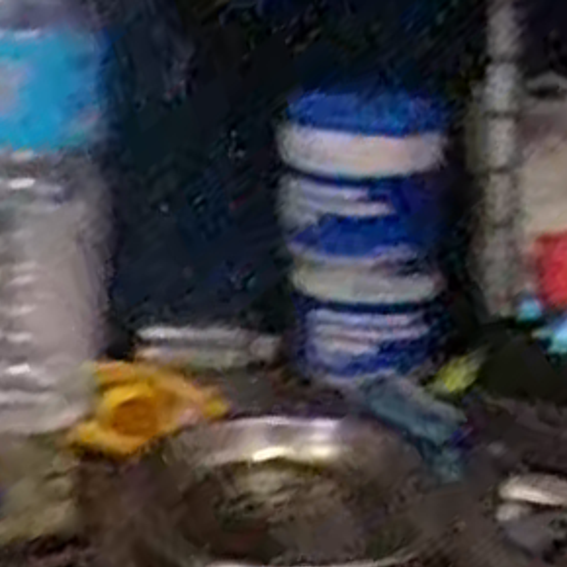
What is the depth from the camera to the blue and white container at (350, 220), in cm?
92.4
